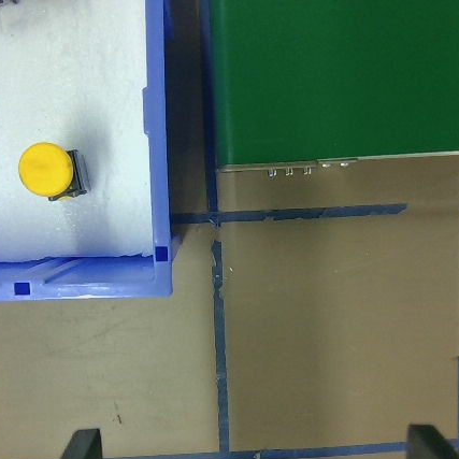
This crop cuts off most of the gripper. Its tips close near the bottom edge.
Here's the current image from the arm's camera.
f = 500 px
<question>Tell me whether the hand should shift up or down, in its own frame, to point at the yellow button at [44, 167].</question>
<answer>up</answer>
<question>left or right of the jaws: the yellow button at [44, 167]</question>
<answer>left</answer>
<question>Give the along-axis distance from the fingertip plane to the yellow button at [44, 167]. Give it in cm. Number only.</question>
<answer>21.3</answer>
